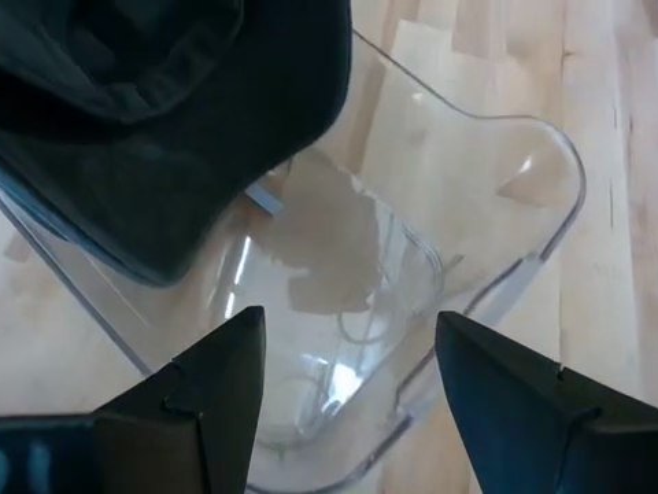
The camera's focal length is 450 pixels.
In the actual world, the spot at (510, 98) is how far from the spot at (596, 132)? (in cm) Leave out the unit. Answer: 6.6
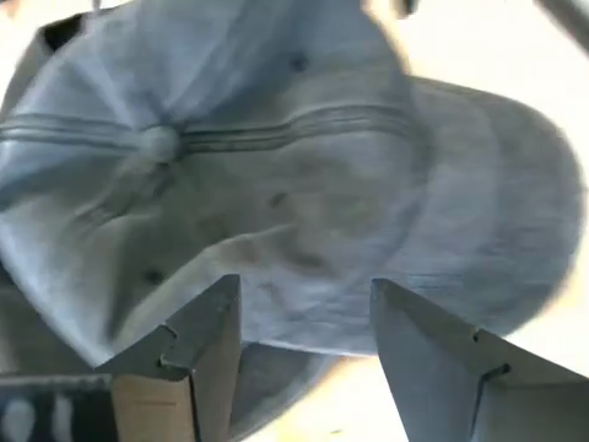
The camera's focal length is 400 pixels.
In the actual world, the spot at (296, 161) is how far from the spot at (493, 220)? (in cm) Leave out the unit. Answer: 9.9
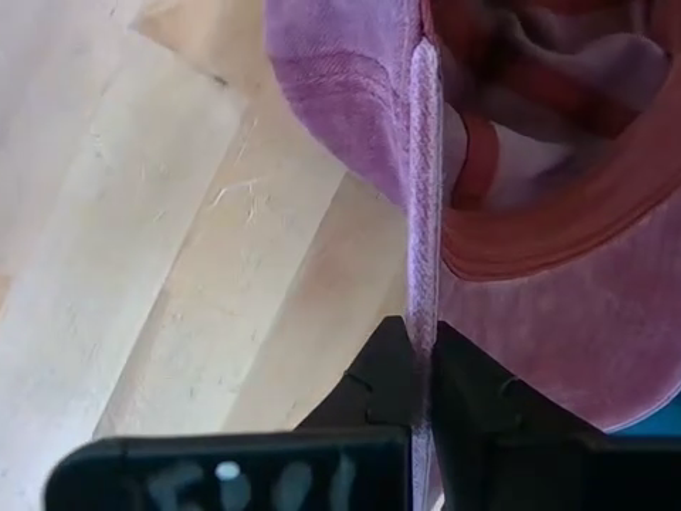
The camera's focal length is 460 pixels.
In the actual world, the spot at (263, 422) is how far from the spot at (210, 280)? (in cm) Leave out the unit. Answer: 7.1
